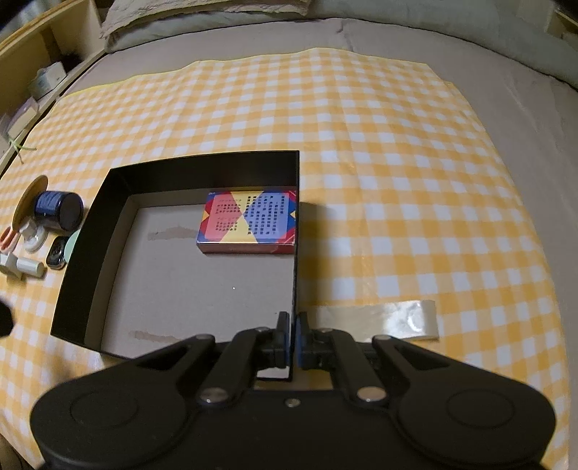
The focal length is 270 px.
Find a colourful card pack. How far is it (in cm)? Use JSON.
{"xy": [239, 221], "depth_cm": 23.6}
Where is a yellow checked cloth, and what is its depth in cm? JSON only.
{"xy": [412, 208], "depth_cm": 26.0}
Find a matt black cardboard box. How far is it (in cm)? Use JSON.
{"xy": [139, 289], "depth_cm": 22.8}
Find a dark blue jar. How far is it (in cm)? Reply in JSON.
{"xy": [67, 217], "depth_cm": 24.8}
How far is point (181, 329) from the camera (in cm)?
21.0
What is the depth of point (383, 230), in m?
0.248
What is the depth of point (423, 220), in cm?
25.2
